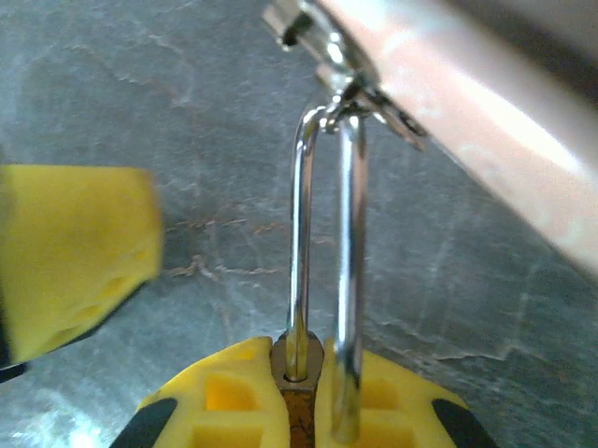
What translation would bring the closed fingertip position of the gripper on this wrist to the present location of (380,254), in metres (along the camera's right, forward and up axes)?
(0.022, 0.012, 0.026)

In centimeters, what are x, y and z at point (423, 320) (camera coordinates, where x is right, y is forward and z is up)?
(3.3, 9.9, -2.7)

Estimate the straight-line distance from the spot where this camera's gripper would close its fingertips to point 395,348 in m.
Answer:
0.027

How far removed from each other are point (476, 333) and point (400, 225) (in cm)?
3.4

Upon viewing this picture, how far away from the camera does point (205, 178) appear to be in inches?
5.53

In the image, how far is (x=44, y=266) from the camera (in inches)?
3.26

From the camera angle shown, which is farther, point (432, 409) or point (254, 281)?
point (254, 281)

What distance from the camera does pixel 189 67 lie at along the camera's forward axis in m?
0.148

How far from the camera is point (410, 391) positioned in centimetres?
6.6

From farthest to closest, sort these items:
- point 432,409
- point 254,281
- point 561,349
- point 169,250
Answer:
1. point 169,250
2. point 254,281
3. point 561,349
4. point 432,409

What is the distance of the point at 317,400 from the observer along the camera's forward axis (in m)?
0.067

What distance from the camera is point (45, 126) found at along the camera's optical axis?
20.1cm

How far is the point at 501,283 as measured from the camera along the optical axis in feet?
0.296

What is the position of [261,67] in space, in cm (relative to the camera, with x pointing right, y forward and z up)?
(-1.5, 13.0, 5.5)

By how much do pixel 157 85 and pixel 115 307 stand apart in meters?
0.097

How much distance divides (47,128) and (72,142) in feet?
0.091

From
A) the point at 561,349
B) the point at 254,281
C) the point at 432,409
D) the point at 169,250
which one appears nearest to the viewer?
the point at 432,409

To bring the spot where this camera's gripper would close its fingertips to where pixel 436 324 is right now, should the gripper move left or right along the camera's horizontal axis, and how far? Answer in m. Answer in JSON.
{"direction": "right", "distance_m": 0.035}

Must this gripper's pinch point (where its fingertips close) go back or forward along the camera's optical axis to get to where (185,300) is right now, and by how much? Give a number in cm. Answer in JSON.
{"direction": "forward", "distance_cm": 4.8}

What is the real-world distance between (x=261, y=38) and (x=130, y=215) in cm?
8.2

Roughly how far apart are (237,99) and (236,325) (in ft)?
0.269

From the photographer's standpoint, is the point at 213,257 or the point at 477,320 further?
the point at 213,257

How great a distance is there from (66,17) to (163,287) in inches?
6.40

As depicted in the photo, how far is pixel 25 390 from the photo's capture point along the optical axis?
0.196 m

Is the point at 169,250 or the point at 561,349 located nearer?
the point at 561,349

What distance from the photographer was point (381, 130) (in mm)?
107

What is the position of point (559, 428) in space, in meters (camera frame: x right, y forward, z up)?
(0.059, 0.083, -0.048)
